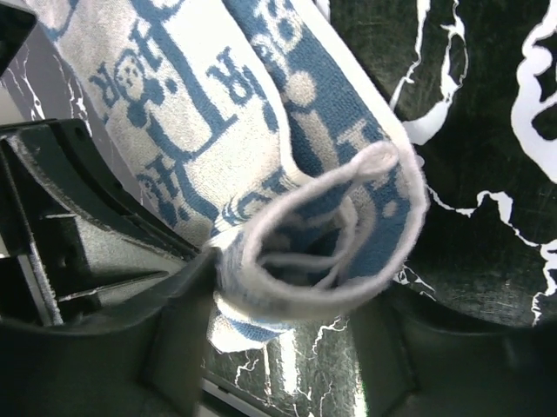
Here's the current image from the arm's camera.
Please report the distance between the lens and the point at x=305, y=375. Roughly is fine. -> It's 0.20m away.
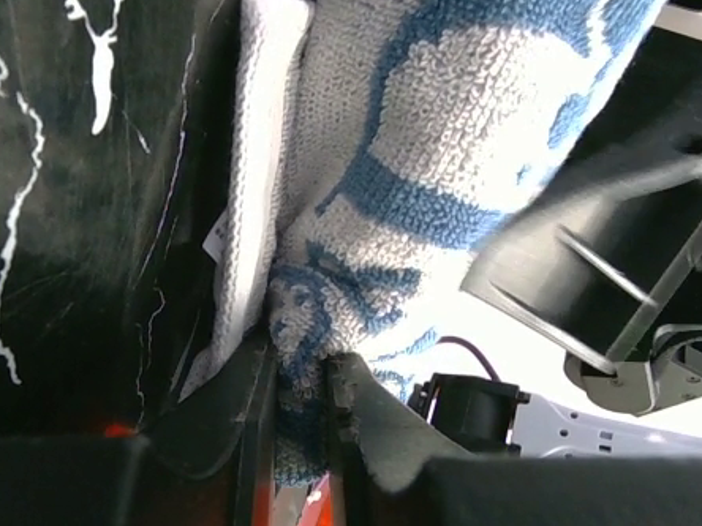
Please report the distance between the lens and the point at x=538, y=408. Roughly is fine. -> It's 0.49m away.
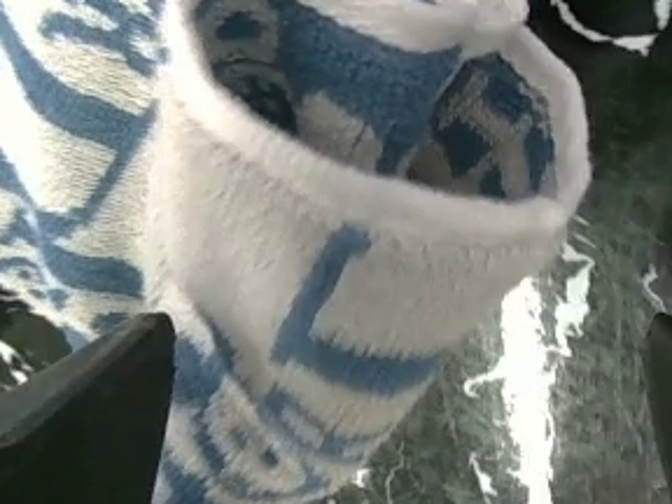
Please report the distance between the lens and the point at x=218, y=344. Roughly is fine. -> It's 0.14m away.
